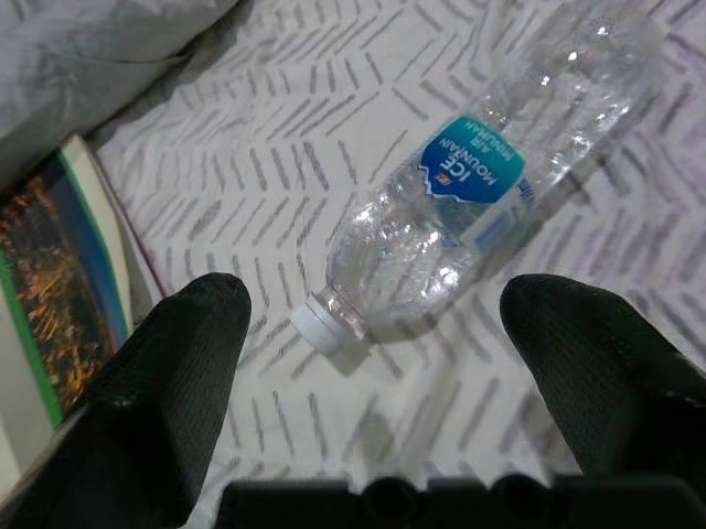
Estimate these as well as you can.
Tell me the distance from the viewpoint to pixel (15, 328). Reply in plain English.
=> Pixel (15, 328) is at a depth of 30.6 centimeters.
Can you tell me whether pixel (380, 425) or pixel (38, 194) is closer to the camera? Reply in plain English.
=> Comparing pixel (380, 425) and pixel (38, 194), the smaller distance from the camera belongs to pixel (380, 425).
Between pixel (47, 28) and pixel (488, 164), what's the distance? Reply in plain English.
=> The direct distance between pixel (47, 28) and pixel (488, 164) works out to 31.9 centimeters.
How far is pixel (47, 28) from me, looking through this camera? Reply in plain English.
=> Judging by eye, pixel (47, 28) is 30.5 centimeters from the camera.
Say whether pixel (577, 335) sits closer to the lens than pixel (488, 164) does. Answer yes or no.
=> Yes
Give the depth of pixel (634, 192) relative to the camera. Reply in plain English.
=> Judging by eye, pixel (634, 192) is 21.1 centimeters from the camera.
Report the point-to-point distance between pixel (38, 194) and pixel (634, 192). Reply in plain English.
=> As the crow flies, pixel (38, 194) to pixel (634, 192) is 39.3 centimeters.
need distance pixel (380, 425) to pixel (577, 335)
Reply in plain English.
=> Pixel (577, 335) lies at a distance from pixel (380, 425) of about 15.8 centimeters.
